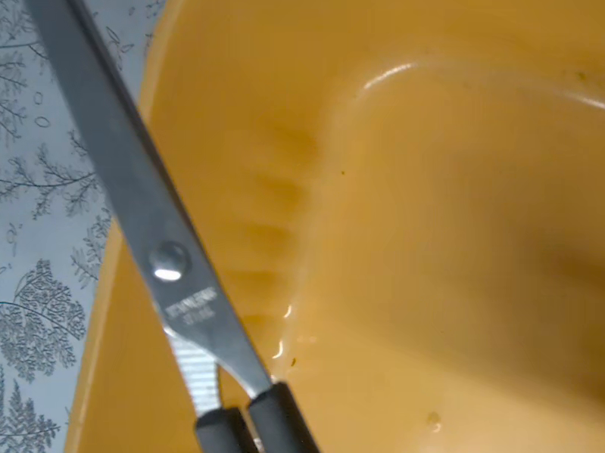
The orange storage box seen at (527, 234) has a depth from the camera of 14.4 centimetres.
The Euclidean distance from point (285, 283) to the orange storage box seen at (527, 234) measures 8.9 centimetres.
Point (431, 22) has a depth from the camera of 14.9 centimetres.
